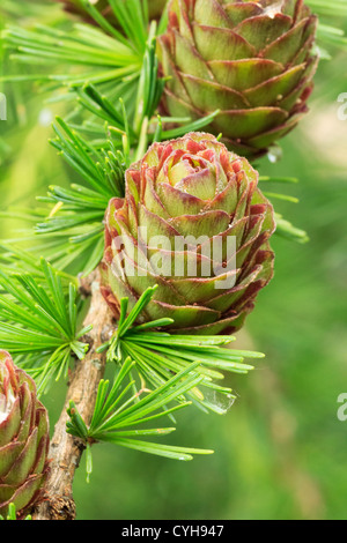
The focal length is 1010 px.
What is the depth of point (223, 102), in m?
0.17
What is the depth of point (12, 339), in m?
0.15
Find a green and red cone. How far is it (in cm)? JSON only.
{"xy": [182, 214], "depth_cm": 13.9}
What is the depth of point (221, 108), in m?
0.17
